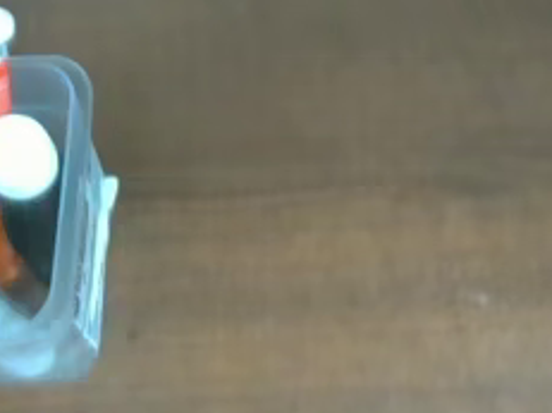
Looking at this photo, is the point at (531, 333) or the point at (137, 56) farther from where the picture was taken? the point at (137, 56)
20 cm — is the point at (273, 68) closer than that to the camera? no
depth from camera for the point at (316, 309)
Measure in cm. about 39.8 cm
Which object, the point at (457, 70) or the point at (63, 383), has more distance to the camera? the point at (457, 70)
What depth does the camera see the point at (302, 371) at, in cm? about 38.5 cm
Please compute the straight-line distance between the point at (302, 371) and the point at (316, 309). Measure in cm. about 3.2 cm
